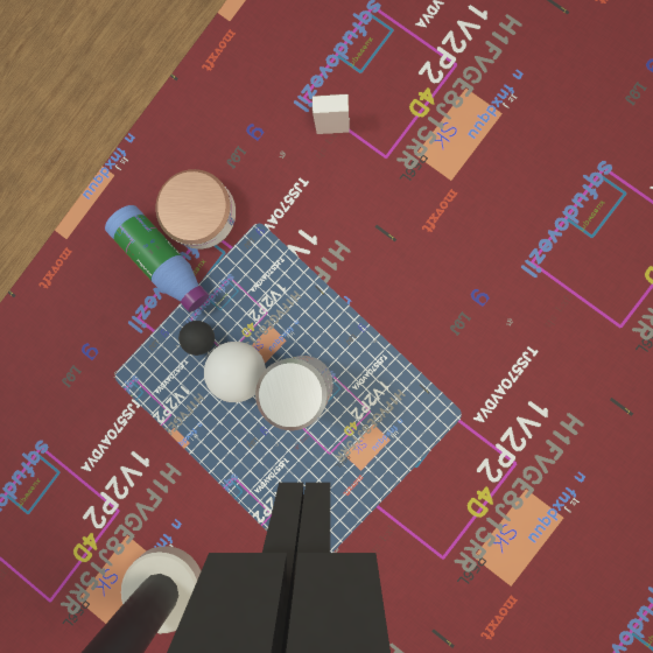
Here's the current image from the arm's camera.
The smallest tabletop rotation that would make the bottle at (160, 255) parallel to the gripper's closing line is 47 degrees.
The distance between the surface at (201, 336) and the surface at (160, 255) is 99 mm.
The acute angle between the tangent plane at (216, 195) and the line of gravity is 89 degrees.
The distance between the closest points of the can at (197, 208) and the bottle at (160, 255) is 5 mm.
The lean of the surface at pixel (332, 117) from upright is 1 degree.
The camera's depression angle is 86 degrees.
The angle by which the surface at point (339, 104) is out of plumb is 89 degrees.
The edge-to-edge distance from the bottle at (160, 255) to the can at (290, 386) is 115 mm.
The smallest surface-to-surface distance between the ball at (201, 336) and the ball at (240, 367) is 9 mm.
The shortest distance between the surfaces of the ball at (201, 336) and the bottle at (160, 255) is 10 mm.
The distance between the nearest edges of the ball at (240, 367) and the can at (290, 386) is 9 mm.
